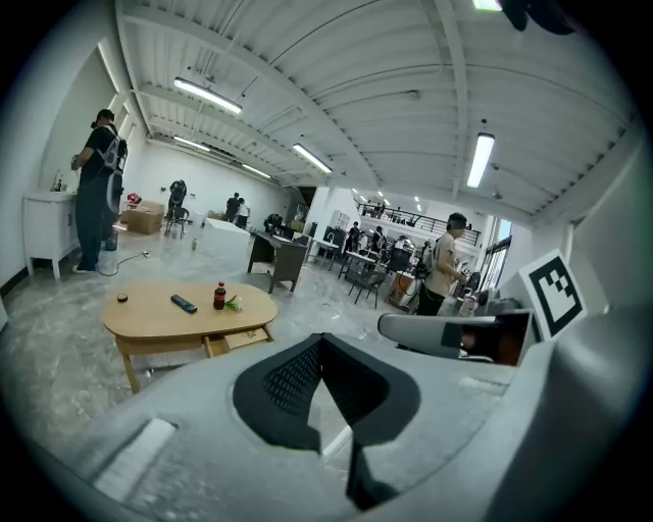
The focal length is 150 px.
1. Need the farther of pixel <351, 284> and pixel <410, 172> from the camera.
Farther: pixel <351, 284>
2. What's the z-distance of pixel <199, 190> from the camera? In m, please.
Pixel <199, 190> sits about 4.26 meters away.
3. If I'm looking through this camera, how far away is pixel <313, 183>? In m, please.
I'd say 5.16 meters.
